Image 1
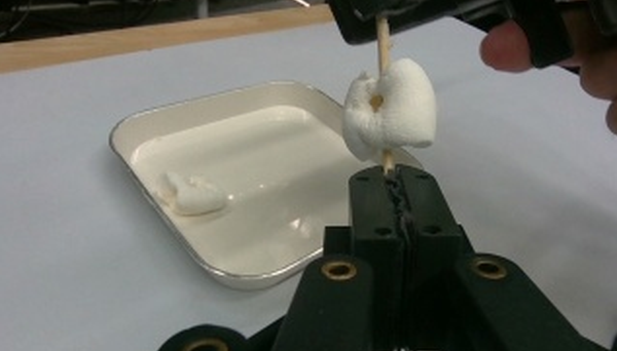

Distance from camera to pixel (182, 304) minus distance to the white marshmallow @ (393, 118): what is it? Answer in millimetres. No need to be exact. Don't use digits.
eighty-two millimetres
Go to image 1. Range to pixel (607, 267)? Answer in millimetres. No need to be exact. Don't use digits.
two hundred thirty-eight millimetres
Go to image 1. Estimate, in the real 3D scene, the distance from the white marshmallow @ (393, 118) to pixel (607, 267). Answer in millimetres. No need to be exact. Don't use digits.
two hundred eighteen millimetres
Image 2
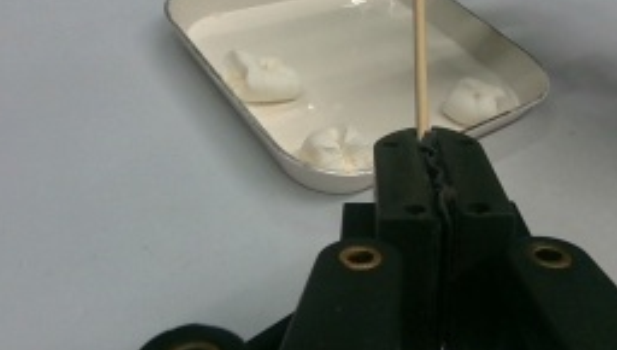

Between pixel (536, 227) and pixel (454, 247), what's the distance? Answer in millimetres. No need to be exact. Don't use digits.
one hundred forty-four millimetres
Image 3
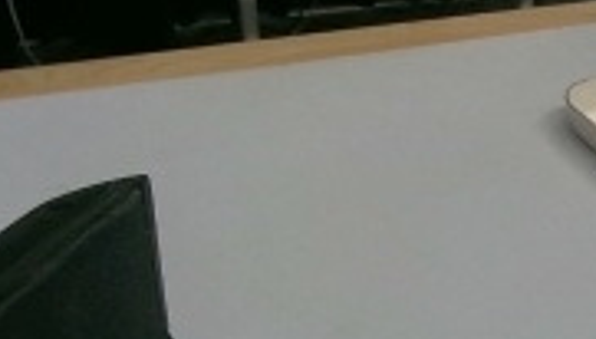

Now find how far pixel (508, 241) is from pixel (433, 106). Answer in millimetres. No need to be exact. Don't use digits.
one hundred twenty-six millimetres
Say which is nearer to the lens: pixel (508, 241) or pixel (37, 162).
pixel (508, 241)
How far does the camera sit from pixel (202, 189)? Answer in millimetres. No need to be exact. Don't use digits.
three hundred thirty-six millimetres
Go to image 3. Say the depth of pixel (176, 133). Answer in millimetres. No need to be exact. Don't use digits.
three hundred eighty-three millimetres
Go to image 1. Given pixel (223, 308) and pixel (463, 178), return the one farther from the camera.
pixel (463, 178)
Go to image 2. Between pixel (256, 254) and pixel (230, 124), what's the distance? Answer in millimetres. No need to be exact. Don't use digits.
sixty-seven millimetres
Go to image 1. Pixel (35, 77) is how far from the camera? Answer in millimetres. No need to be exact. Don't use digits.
three hundred twenty-two millimetres
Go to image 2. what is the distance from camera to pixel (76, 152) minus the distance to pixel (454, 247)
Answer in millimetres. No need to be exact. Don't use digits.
one hundred thirty-one millimetres
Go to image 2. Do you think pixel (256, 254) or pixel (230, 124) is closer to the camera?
pixel (256, 254)
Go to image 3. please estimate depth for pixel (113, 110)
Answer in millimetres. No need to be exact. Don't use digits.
four hundred nine millimetres
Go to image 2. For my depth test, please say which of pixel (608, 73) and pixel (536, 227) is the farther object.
pixel (608, 73)
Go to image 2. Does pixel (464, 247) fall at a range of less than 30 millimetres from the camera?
no
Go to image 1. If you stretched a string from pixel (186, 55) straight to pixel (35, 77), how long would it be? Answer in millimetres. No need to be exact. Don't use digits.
one hundred eleven millimetres
